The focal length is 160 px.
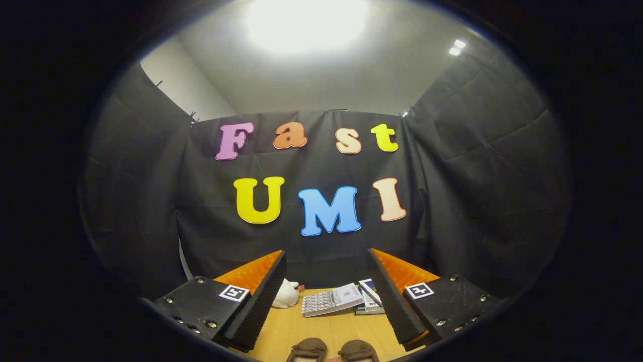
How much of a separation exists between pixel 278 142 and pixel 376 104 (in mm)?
2302

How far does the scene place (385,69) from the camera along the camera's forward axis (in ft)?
5.543

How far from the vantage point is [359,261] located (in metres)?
0.873

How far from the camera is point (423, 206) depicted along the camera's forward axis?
0.868 m

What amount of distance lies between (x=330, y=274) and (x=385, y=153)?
95.2 cm

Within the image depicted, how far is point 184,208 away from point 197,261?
42.3cm

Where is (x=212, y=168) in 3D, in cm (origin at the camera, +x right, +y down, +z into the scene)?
(-76.8, -15.0, 92.8)

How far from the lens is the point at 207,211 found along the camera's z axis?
33.47 inches

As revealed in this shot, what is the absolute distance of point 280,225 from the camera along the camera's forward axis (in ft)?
2.944

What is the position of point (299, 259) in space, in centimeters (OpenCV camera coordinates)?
(-15.2, 47.6, 85.5)

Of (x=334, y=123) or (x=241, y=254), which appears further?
(x=334, y=123)

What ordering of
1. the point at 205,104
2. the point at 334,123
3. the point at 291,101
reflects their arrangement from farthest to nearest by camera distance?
the point at 291,101, the point at 205,104, the point at 334,123

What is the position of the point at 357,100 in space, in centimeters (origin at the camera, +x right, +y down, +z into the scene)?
(54.3, -169.4, 242.1)

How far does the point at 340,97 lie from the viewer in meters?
2.361

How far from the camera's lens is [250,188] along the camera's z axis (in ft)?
3.061

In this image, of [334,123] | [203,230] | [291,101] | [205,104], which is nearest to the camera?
[203,230]

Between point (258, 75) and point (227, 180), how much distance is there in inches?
85.52

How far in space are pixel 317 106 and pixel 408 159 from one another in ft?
7.358

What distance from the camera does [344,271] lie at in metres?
0.851

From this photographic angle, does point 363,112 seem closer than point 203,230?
No

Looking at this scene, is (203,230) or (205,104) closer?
(203,230)

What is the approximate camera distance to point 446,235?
2.042 ft

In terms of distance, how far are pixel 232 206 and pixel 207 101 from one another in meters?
2.215
